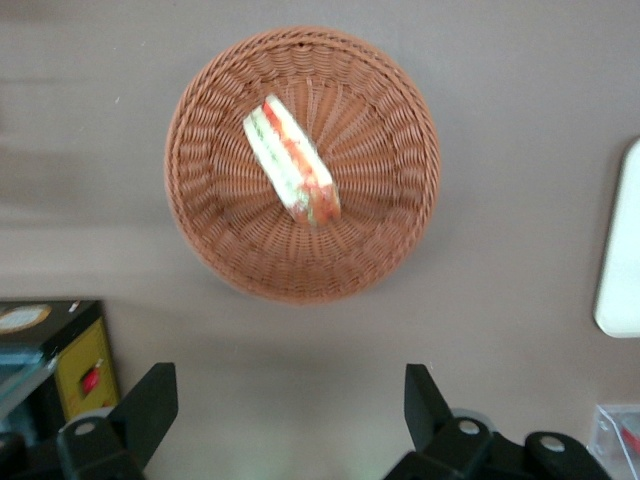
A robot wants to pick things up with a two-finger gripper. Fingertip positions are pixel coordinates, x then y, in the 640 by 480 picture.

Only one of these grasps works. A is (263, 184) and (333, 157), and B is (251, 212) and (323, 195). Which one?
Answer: A

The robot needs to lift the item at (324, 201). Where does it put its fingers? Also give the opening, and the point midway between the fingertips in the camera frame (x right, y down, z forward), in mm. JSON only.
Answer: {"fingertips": [[268, 198], [323, 140]], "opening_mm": 76, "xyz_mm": [-26, -72, 370]}

